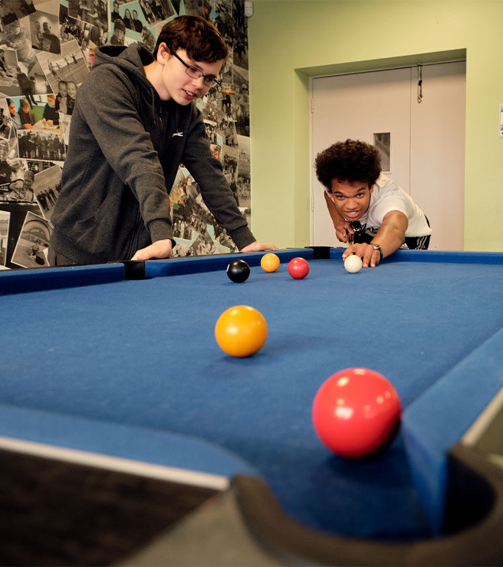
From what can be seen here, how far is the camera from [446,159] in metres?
5.02

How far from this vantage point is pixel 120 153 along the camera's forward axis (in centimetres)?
215

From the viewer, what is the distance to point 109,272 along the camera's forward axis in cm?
195

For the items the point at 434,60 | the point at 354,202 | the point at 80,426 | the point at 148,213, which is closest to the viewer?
the point at 80,426

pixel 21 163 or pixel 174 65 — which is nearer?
pixel 174 65

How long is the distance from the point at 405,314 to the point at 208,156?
189 cm

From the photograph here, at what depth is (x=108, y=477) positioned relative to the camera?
0.42 meters

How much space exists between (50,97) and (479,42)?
11.2ft

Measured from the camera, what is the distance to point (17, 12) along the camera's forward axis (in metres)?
3.28

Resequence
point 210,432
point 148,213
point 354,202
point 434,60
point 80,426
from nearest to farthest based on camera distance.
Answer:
point 80,426 → point 210,432 → point 148,213 → point 354,202 → point 434,60

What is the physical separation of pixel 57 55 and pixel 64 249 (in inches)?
69.9

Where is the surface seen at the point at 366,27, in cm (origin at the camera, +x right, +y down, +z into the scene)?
(102, -227, 489)

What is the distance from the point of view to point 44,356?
933 mm

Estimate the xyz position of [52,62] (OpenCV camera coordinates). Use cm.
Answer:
(-129, -143, 356)

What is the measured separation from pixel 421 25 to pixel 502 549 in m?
5.12

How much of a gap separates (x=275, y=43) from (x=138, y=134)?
12.1 feet

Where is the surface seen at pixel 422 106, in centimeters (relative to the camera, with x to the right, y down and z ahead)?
(157, -162, 504)

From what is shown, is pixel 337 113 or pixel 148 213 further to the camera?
pixel 337 113

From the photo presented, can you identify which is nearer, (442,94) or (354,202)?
(354,202)

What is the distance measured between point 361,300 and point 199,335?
0.61 m

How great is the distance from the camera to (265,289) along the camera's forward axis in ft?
5.87

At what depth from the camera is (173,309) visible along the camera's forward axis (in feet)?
4.56

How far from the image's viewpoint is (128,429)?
1.58 ft
